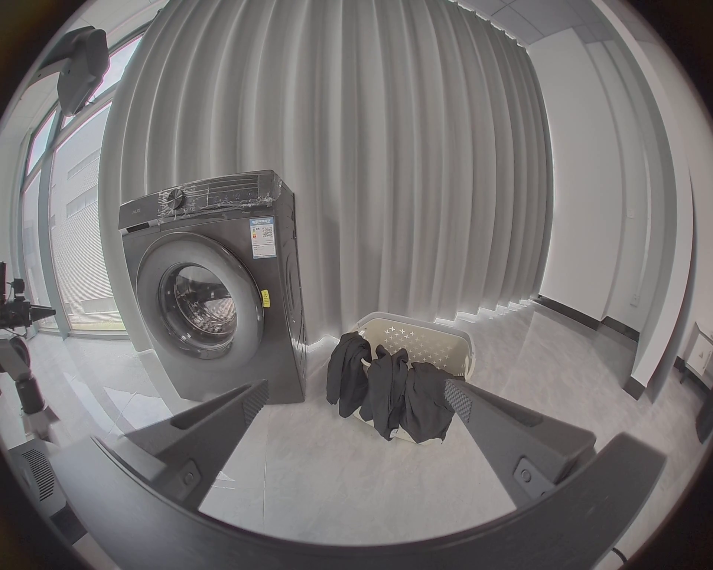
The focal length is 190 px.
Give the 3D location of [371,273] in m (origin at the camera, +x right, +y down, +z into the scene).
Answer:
(0.081, -0.065, 1.086)

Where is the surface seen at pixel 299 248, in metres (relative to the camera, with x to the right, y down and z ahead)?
(-0.275, -0.173, 0.896)

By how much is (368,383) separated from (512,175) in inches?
65.09

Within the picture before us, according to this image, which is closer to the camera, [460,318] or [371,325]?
[371,325]

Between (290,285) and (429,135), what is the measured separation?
1095 mm

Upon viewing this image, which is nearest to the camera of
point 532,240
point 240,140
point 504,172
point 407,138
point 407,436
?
point 407,436

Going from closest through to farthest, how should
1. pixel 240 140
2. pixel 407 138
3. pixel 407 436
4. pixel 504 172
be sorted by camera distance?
pixel 407 436 < pixel 240 140 < pixel 407 138 < pixel 504 172

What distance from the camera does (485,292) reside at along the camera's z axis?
1355mm

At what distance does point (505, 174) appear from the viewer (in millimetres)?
1063

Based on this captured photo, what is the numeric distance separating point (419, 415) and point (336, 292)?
2.456 feet

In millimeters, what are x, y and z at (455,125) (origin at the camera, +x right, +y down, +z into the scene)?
(609, -989, 897)

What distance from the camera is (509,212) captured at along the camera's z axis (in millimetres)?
1149

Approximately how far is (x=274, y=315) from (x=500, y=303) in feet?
5.673

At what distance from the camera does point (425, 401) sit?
0.403 metres

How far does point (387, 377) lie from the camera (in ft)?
1.451

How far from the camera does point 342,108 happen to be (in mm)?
725

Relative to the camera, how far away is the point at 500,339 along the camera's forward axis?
3.491 ft

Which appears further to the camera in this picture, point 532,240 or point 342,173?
point 532,240

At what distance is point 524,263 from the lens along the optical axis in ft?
4.489

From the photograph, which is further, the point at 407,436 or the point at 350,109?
the point at 350,109

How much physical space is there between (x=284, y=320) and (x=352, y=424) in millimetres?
460

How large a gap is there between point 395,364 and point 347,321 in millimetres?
671

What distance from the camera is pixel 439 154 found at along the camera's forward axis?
3.072 ft
